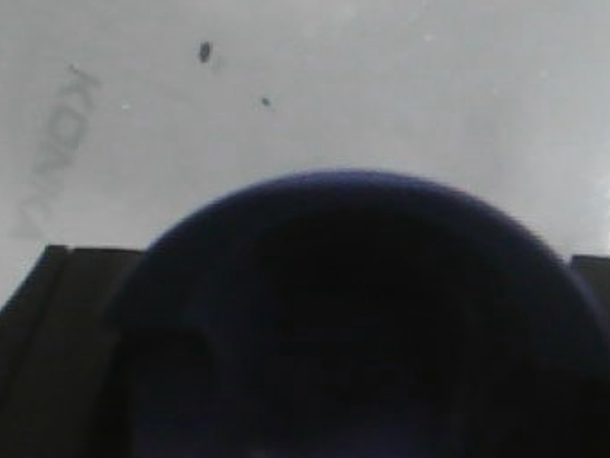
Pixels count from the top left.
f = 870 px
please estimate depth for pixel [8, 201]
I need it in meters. Estimated at 0.163 meters.
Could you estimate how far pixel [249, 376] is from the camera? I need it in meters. Its depth is about 0.105 meters.
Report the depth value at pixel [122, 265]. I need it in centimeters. Estimated at 10.7 centimeters.
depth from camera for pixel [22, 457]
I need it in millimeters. Somewhere near 82 millimeters.
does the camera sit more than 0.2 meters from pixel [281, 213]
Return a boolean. false
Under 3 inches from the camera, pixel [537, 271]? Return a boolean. false
